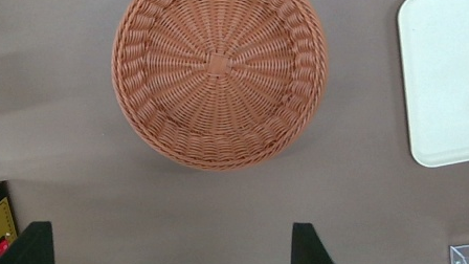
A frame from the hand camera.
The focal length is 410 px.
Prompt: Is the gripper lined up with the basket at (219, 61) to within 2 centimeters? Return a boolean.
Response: False

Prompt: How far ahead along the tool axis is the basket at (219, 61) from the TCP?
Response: Still 441 millimeters.

